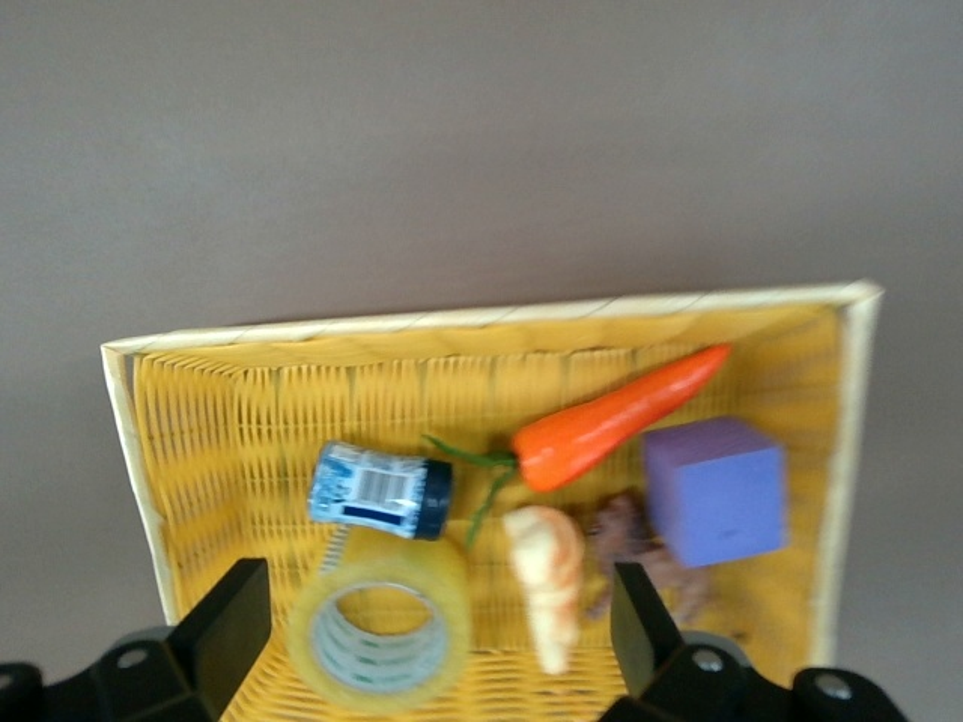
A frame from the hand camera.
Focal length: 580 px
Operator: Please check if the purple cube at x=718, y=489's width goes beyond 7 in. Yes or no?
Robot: no
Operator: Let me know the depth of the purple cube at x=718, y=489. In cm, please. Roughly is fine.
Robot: approx. 32 cm
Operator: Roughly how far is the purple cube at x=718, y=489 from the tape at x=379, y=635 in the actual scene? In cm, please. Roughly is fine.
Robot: approx. 25 cm
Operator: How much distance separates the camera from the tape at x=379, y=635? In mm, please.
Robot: approx. 406 mm
